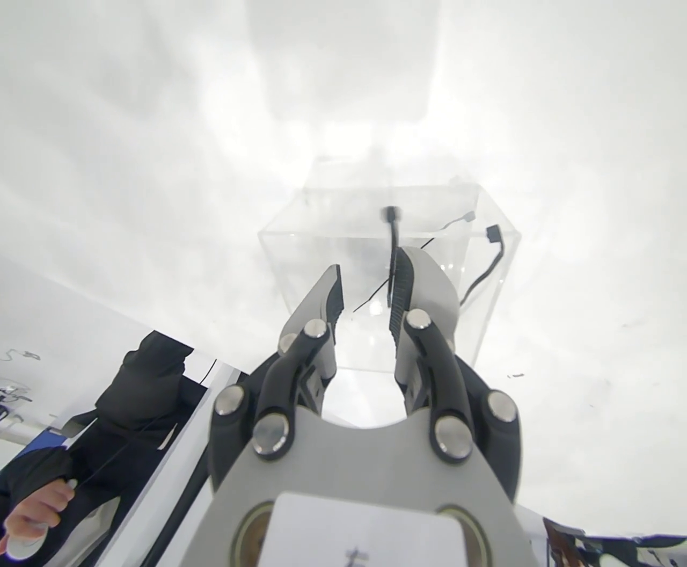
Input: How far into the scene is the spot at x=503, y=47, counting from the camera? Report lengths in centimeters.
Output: About 8.3 cm.
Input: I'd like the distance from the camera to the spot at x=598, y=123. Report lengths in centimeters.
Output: About 9.2 cm.
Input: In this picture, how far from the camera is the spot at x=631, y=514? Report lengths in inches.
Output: About 13.7 in.
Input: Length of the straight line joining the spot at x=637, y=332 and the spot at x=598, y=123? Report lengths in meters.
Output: About 0.136 m.
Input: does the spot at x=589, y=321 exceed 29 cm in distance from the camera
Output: No.
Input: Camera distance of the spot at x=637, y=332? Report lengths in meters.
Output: About 0.148 m.
